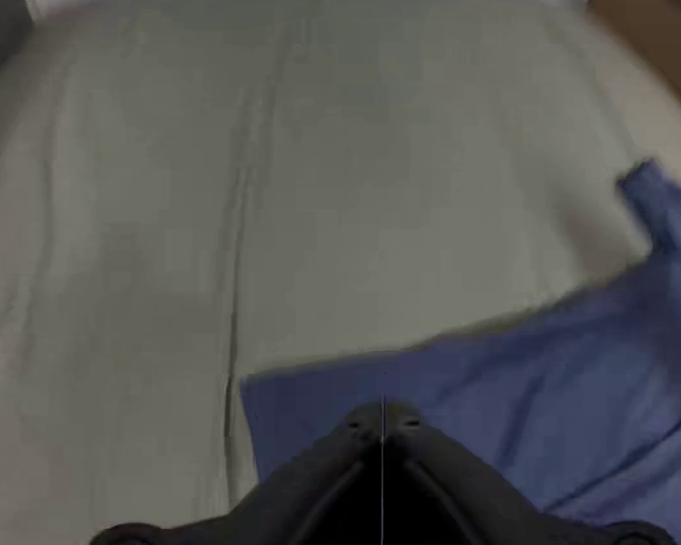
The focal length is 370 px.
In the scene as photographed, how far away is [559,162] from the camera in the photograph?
33.0 cm

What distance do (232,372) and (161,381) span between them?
51 millimetres

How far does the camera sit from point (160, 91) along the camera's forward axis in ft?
1.103

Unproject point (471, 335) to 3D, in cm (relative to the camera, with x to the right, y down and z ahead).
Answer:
(9.4, 4.6, 25.1)

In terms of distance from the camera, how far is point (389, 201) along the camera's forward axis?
0.962ft

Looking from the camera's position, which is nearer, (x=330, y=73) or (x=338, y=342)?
(x=338, y=342)

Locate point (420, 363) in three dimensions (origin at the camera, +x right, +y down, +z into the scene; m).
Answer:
(0.053, 0.062, 0.240)

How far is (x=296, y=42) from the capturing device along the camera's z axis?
381 millimetres

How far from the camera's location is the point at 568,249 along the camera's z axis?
11.29 inches

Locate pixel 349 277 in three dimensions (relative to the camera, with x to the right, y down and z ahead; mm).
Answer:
(6, 4, 265)

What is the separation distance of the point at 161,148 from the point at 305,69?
0.571ft

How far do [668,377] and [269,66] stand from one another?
1.681ft

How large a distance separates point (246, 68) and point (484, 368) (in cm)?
37.6

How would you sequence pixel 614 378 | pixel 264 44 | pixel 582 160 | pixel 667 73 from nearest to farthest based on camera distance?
pixel 614 378 < pixel 582 160 < pixel 264 44 < pixel 667 73

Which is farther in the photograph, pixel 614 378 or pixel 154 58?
pixel 154 58

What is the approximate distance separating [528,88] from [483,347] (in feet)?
1.125

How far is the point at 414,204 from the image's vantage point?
294 millimetres

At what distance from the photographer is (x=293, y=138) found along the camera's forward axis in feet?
1.034

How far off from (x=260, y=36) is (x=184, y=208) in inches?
10.22

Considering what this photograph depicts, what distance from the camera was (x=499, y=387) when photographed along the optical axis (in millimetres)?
233

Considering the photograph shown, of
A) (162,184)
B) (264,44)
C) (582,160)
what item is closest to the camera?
(162,184)

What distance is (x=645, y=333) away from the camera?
25.0 centimetres

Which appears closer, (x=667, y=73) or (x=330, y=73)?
(x=330, y=73)
